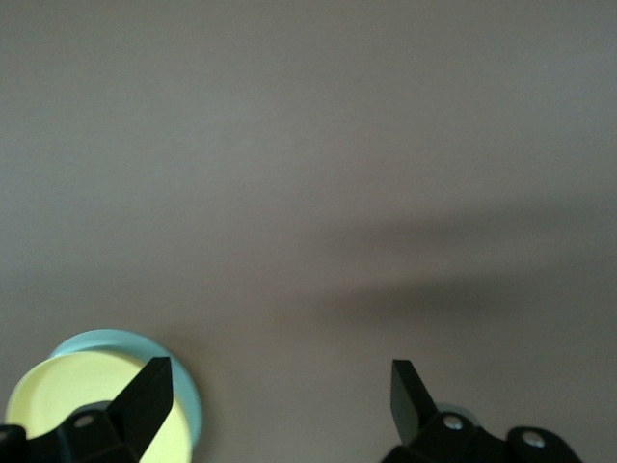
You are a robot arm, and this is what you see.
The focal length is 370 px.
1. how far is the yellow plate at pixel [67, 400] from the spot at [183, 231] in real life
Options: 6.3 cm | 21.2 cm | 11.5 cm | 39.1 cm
21.2 cm
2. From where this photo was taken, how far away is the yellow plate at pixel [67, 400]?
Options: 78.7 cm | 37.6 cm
37.6 cm
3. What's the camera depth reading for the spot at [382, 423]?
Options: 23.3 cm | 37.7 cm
37.7 cm
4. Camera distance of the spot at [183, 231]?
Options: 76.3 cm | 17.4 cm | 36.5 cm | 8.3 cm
36.5 cm
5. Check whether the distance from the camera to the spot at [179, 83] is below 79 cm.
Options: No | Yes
Yes
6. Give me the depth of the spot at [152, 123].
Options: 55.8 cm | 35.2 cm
35.2 cm
